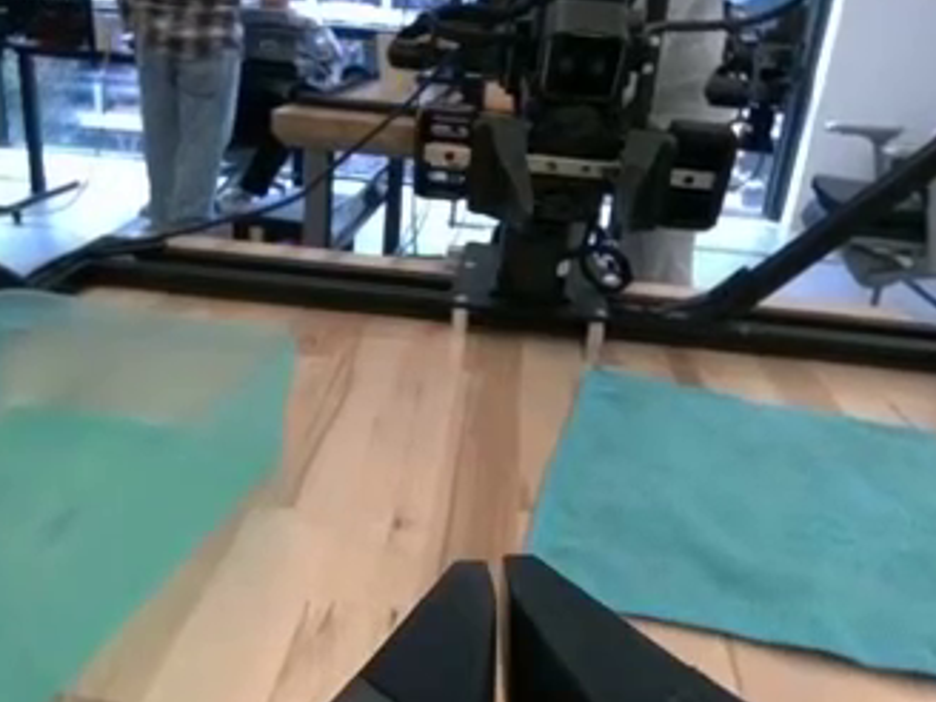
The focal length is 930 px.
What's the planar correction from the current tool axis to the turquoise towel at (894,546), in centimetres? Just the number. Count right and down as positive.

(24.3, 16.0)

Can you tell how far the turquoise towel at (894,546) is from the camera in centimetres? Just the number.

47.7

